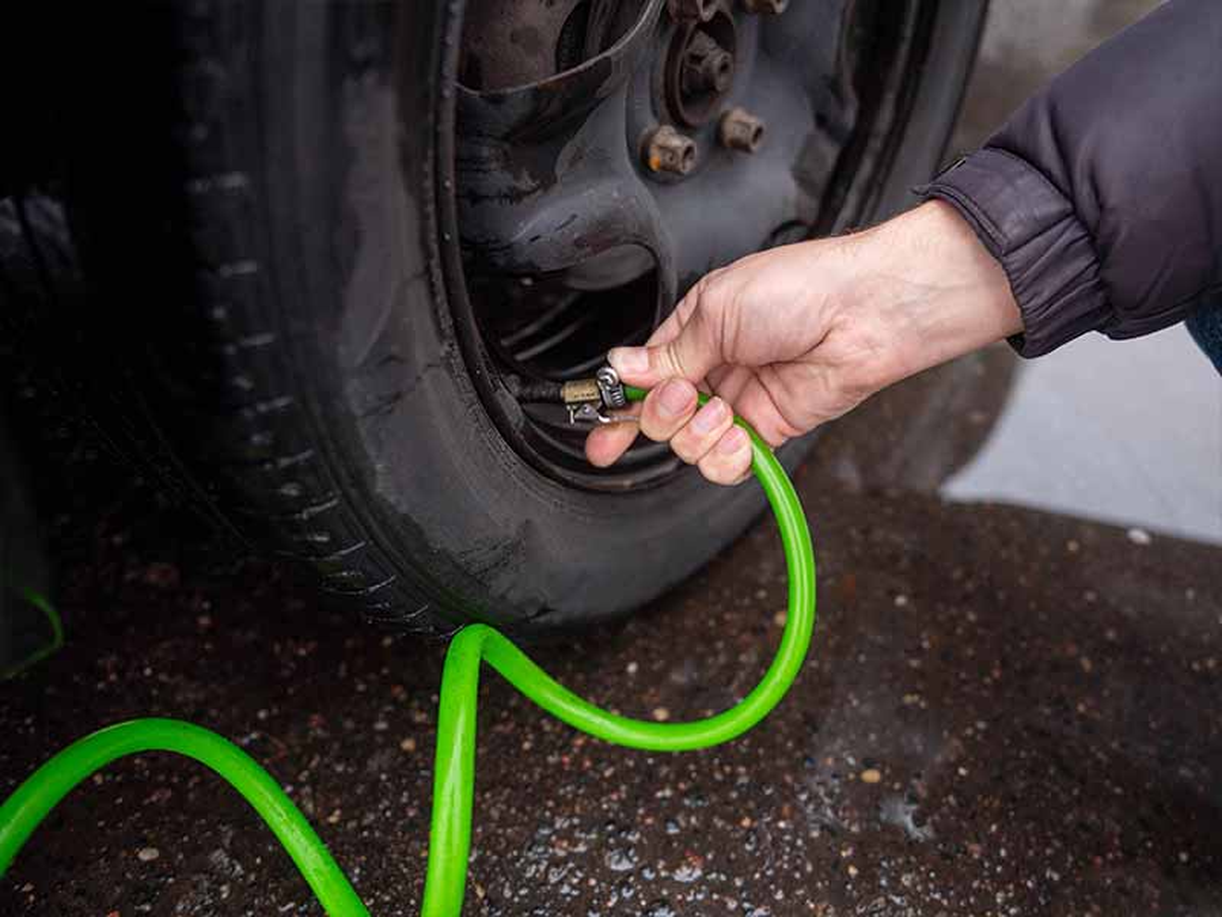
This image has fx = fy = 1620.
**Compared to the air hose nozzle located at (576, 396), how much farther from the lens is the spot at (1085, 688)? Round it.**
13 cm

**Guess how far the quilted jacket cuff is from the lens. Round it.**
71 cm

**Roughly how far is the quilted jacket cuff located at (1030, 245) from the air hose nozzle located at (576, 396) in the actual scene? Round it.**
22 cm

**How far does the camera sit from the spot at (399, 242)? Round it.**
63 cm

**How far does the spot at (399, 242) sit from the spot at (1085, 688)? Round it.**
49 cm

**Tell me the distance from the viewpoint to the spot at (605, 199). Round it.**
77 cm

